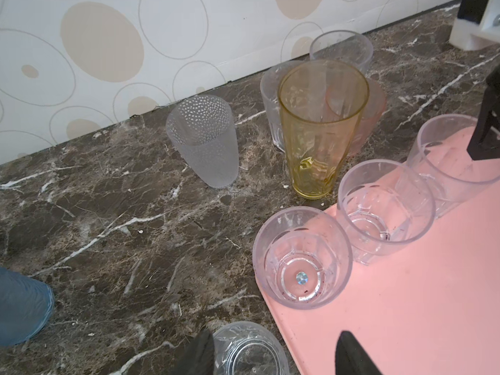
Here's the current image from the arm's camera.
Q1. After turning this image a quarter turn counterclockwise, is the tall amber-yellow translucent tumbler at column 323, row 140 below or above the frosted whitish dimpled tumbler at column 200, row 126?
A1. Above.

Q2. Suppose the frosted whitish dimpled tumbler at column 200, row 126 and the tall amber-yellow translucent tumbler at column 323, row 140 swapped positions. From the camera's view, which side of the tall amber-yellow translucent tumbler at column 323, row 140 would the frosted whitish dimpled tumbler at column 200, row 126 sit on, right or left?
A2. Right.

